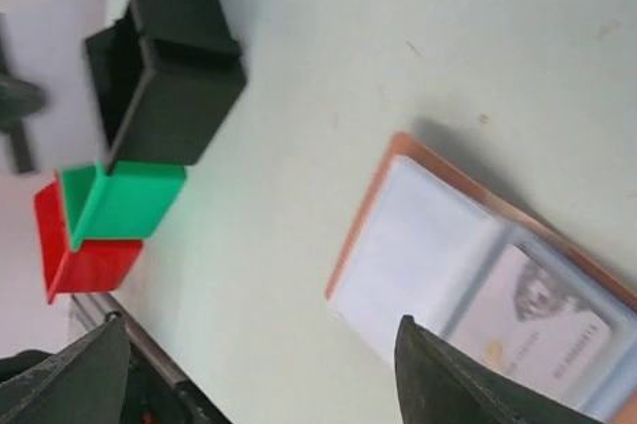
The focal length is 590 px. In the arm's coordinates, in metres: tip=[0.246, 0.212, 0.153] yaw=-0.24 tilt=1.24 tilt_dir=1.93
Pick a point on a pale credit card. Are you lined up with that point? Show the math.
Pale credit card: pixel (533, 334)
Where the gripper would land if it went straight down: (562, 314)
Gap right in the image ~ -0.012 m
Gap up in the image ~ -0.008 m
Image right, in the arm's axes = (cos(yaw), sin(yaw)) = (cos(-0.24), sin(-0.24)) = (0.971, -0.238)
Image up, in the arm's axes = (-sin(yaw), cos(yaw)) = (0.238, 0.971)
Move = gap right * image right + gap up * image up = -0.012 * (0.971, -0.238) + (-0.008) * (0.238, 0.971) = (-0.014, -0.005) m
Goal = tip + move = (0.246, 0.212) + (-0.014, -0.005) = (0.232, 0.207) m
Distance to move = sqrt((-0.014)**2 + (-0.005)**2) = 0.015 m
Lined up (within 0.02 m)? 0.015 < 0.02, so yes
